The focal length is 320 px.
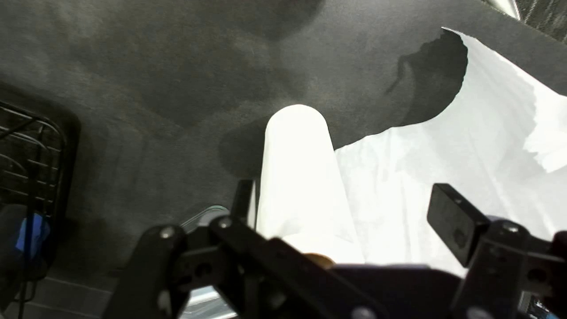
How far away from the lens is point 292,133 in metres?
0.318

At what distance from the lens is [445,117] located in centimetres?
38.2

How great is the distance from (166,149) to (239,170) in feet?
0.310

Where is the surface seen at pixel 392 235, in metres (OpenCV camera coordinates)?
(0.119, 0.083, 0.357)

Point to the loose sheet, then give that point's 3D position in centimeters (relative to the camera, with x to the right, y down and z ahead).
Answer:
(412, 172), at (15.3, 1.6, 38.6)

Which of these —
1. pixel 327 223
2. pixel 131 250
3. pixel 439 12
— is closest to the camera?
pixel 327 223

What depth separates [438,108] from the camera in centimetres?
38.1

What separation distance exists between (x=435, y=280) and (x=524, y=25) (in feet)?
1.188

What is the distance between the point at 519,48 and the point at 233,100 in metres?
0.314

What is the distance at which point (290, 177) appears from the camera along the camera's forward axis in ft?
0.819

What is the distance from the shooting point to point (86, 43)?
34.1 cm

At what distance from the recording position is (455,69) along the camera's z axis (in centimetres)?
35.7

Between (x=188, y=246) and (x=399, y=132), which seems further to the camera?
(x=399, y=132)

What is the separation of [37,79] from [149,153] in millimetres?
139

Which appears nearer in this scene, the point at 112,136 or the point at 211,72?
the point at 211,72

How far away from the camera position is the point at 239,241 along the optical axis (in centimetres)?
10.4

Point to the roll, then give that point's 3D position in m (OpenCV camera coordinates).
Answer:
(303, 177), at (0.015, 0.014, 0.246)

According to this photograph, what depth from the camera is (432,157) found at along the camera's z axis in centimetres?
38.0

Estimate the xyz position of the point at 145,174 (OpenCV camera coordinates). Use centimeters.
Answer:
(-17.9, 1.9, 42.3)
